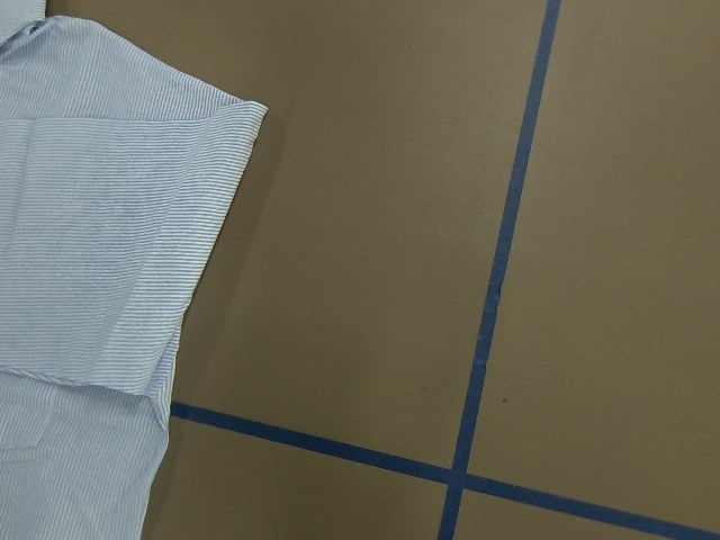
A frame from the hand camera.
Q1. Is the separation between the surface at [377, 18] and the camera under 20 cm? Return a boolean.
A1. false

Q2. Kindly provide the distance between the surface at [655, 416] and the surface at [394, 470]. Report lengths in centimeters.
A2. 17.8 cm

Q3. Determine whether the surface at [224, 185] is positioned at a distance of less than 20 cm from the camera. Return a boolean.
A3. false

